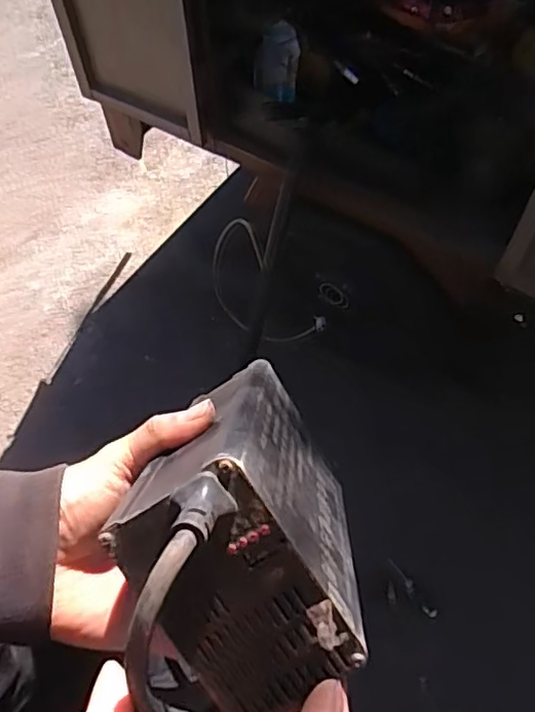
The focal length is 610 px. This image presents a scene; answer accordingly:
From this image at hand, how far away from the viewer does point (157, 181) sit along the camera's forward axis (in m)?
1.839

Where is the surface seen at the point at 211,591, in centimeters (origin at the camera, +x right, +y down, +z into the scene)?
(-2.3, 9.8, 25.6)

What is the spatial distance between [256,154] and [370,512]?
94.7cm

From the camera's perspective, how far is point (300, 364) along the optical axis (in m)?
1.659

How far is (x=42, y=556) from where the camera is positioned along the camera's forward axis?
1.022 ft

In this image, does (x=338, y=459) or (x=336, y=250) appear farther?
(x=338, y=459)

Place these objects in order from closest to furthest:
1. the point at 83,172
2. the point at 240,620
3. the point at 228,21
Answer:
1. the point at 240,620
2. the point at 228,21
3. the point at 83,172

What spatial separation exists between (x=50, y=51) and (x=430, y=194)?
1571mm

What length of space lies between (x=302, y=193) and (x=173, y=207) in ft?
2.153

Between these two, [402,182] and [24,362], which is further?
[24,362]

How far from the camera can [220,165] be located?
1880 millimetres

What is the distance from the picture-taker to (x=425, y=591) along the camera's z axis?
1.506m

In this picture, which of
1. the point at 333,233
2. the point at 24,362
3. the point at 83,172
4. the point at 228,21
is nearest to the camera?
the point at 228,21

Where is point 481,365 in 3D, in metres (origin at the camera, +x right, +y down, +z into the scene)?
(0.551, 0.024, 1.561)

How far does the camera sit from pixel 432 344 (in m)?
1.614

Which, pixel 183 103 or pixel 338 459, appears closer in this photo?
pixel 183 103

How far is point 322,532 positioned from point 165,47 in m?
1.056

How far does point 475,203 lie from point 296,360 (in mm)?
692

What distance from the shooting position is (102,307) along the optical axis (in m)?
1.609

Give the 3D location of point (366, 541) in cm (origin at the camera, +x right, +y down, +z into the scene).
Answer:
(25.6, 47.9, 158.7)

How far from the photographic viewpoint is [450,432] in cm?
160.3

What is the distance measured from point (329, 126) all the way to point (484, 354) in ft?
2.471

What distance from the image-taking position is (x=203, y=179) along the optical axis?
1.842 meters
